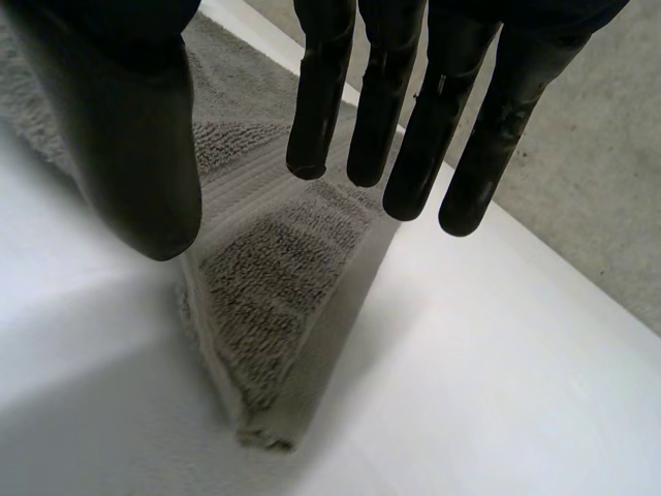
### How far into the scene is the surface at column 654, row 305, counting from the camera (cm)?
53.7

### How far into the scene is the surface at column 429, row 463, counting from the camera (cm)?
20.7

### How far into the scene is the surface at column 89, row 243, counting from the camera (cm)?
19.1

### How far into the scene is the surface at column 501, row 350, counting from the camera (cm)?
30.6

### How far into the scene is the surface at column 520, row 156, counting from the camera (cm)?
58.9

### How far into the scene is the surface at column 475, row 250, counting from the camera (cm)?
40.5

